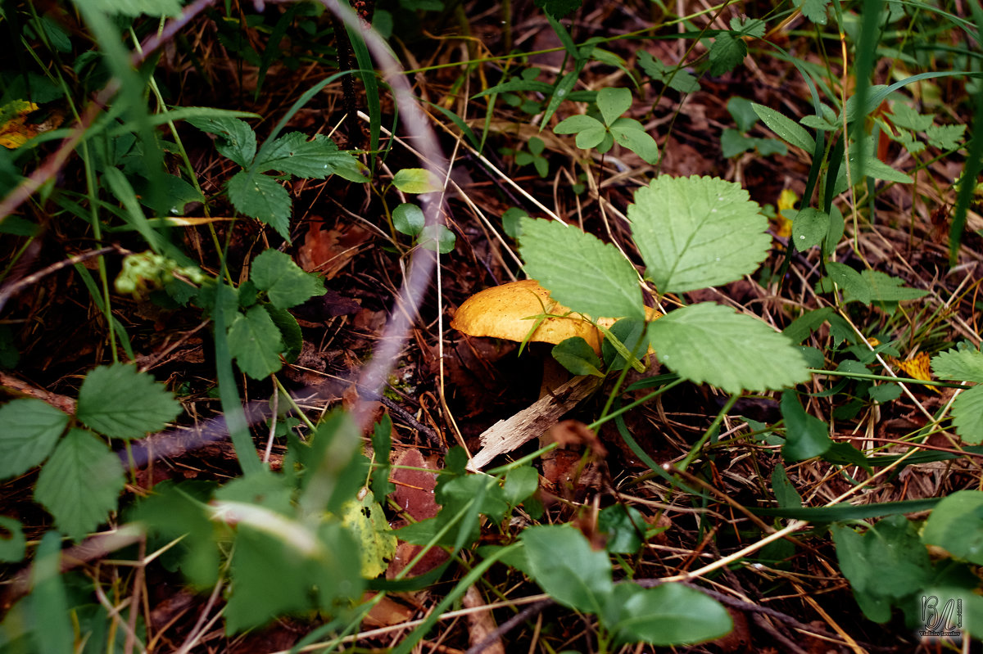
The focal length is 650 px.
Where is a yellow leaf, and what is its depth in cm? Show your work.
Position in the image: (369, 534)
Opposite edges: (359, 500), (382, 573)
Span in the image = √((382 − 359)² + (573 − 500)²) = 77 px
True span ≈ 2.7 cm
Distance = focal length × true span ÷ span in the image = 650 × 2.7 ÷ 77 = 22.8 cm
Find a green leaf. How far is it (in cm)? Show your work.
Position in the image: (726, 349)
Opposite edges: (649, 329), (808, 372)
Span in the image = √((808 − 649)² + (372 − 329)²) = 165 px
True span ≈ 5.5 cm
Distance = focal length × true span ÷ span in the image = 650 × 5.5 ÷ 165 = 21.7 cm
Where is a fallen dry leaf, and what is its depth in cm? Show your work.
Position in the image: (330, 247)
Opposite edges: (298, 260), (370, 232)
Span in the image = √((370 − 298)² + (260 − 232)²) = 77 px
True span ≈ 4.0 cm
Distance = focal length × true span ÷ span in the image = 650 × 4.0 ÷ 77 = 33.8 cm
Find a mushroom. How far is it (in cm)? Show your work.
Position in the image: (519, 326)
Opposite edges: (529, 440), (531, 279)
Span in the image = √((531 − 529)² + (440 − 279)²) = 161 px
True span ≈ 6.8 cm
Distance = focal length × true span ÷ span in the image = 650 × 6.8 ÷ 161 = 27.5 cm
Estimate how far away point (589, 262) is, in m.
0.235
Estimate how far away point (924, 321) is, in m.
0.350
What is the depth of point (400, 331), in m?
0.319
